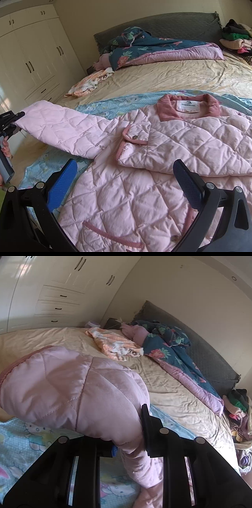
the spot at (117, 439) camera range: 7.1 centimetres
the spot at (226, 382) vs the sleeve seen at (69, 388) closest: The sleeve seen at (69, 388)
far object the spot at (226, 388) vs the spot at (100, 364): The spot at (226, 388)
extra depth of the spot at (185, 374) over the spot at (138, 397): 100.1 centimetres
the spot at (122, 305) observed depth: 208.0 centimetres
